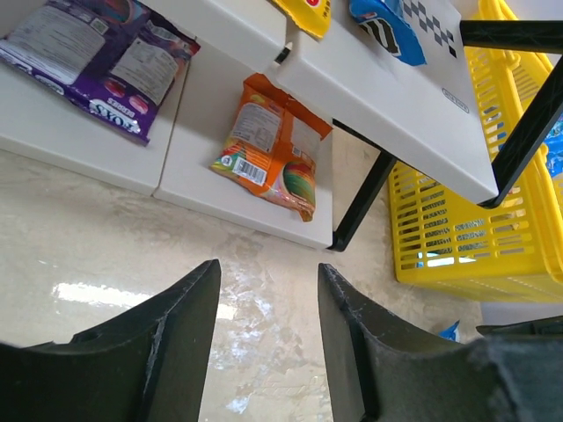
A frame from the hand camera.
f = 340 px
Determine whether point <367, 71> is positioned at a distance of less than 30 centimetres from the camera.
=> Yes
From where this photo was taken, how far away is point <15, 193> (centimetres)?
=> About 27.9 centimetres from the camera.
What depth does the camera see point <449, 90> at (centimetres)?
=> Somewhere near 31.5 centimetres.
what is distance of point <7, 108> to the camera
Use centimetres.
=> Depth: 26.9 centimetres.
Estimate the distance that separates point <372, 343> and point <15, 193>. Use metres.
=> My estimate is 0.323 metres.
